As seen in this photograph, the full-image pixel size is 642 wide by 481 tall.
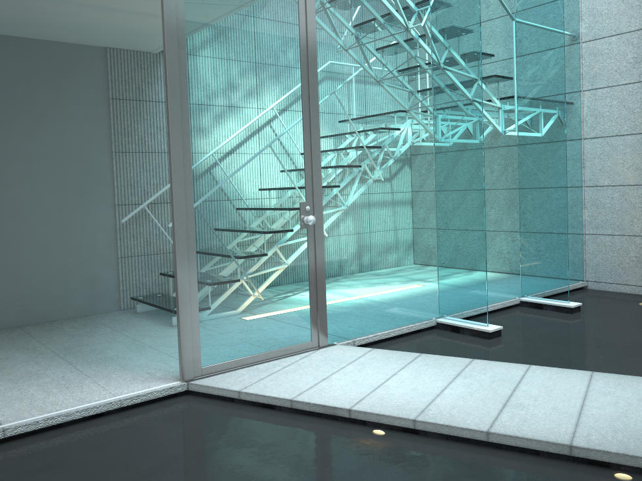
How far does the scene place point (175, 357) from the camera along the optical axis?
319 centimetres

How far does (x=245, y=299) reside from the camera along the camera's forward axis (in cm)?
296

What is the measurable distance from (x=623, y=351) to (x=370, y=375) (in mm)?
1449

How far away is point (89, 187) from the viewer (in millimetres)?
4389

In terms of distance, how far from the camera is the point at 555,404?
7.53 feet

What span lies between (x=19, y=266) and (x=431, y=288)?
111 inches

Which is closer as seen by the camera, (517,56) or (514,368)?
(514,368)

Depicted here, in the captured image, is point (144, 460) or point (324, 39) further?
point (324, 39)

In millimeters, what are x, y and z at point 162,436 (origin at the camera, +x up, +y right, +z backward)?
(-754, -608, -2305)

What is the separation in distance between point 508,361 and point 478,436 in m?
1.06

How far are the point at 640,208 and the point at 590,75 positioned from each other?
1173 millimetres

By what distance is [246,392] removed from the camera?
2591mm

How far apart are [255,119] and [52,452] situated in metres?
1.70

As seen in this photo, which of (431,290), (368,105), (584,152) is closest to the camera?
(368,105)

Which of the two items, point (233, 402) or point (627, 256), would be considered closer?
point (233, 402)

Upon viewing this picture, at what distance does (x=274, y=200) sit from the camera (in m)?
3.04

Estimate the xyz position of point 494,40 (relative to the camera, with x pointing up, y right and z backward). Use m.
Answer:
(1.42, 1.24, -4.13)

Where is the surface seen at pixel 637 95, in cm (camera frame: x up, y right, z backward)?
(114, 248, -455)

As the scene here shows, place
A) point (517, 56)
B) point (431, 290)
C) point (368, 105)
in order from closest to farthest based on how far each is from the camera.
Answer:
point (368, 105) → point (431, 290) → point (517, 56)

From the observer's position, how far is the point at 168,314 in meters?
4.34

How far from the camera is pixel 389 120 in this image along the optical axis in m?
3.52

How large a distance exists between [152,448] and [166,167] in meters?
2.93

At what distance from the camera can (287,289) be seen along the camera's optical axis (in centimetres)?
312
